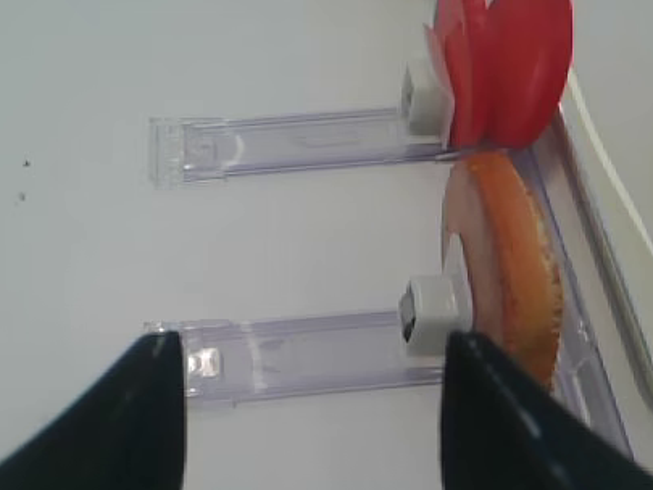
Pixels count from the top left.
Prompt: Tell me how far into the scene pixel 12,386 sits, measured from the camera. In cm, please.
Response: 32.7 centimetres.

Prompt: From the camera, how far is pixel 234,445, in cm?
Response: 31.6 centimetres.

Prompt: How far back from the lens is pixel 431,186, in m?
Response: 0.381 metres.

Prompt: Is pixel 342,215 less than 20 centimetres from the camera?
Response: No.

